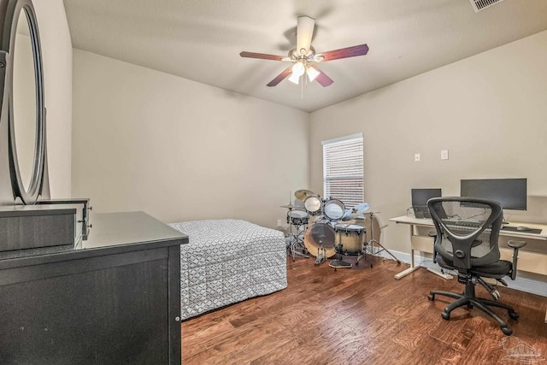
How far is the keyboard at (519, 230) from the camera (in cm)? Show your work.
Endpoints: (502, 227), (541, 231)
True size ≈ 35.6 cm
Size in pixels = √((541 − 502)² + (231 − 227)²) = 39 px
Focal length ≈ 240 px
Distance = focal length × true size / size in pixels = 240 × 35.6 / 39 = 219.1 cm
